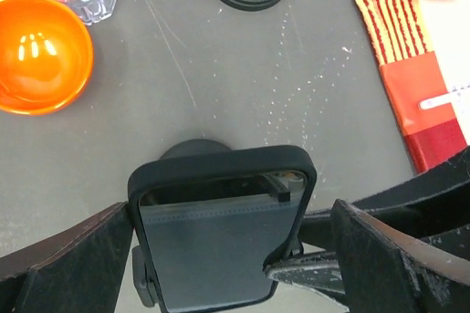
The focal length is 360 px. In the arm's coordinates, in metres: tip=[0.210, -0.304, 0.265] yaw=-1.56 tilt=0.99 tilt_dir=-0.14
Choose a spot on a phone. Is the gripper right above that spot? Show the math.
Phone: at (219, 224)
Going straight down, the gripper lands at: (229, 210)
Gap right in the picture: about -0.003 m
Gap up in the picture: about -0.006 m
Picture right, in the arm's axes = (cos(yaw), sin(yaw)) = (cos(-1.56), sin(-1.56)) = (0.011, -1.000)
Picture up, in the arm's axes = (-sin(yaw), cos(yaw)) = (1.000, 0.011)
Move = gap right * picture right + gap up * picture up = -0.003 * (0.011, -1.000) + (-0.006) * (1.000, 0.011) = (-0.006, 0.003) m
Goal = tip + move = (0.210, -0.304) + (-0.006, 0.003) = (0.204, -0.301) m
Length of the move = sqrt((-0.006)^2 + 0.003^2) = 0.007 m
Lined up (within 0.02 m)? 0.007 < 0.02, so yes
